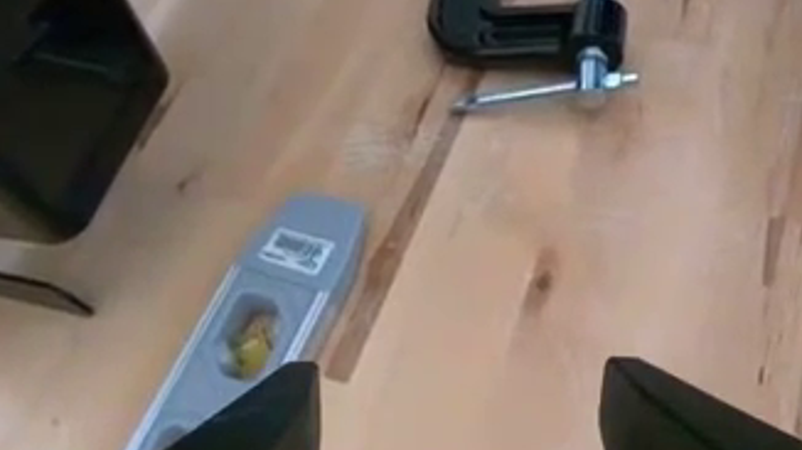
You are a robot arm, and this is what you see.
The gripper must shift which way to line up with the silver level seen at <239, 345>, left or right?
Measured against the claw, the silver level seen at <239, 345> lies left.
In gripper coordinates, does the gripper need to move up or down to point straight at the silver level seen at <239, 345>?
In the gripper's own frame, pointing straight at the silver level seen at <239, 345> requires the gripper to move down.
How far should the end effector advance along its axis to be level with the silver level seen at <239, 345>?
The silver level seen at <239, 345> lies ahead of the gripper tips, along the gripper axis, by 5.8in.
